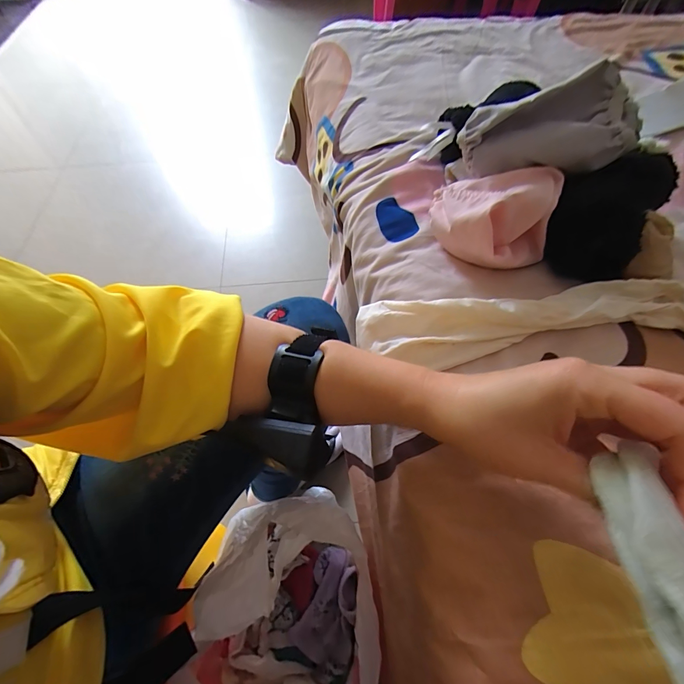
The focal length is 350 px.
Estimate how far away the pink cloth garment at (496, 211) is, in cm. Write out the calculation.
Edges: (429, 209), (554, 209)
Physical size ≈ 11.4 cm
Size in pixels = 554 − 429 = 125 px
Depth = focal length × physical size / size in pixels = 350 × 11.4 / 125 = 31.9 cm
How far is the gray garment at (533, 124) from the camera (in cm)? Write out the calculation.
Edges: (447, 171), (634, 101)
Physical size ≈ 17.5 cm
Size in pixels = √((634 − 447)² + (171 − 101)²) = 200 px
Depth = focal length × physical size / size in pixels = 350 × 17.5 / 200 = 30.6 cm
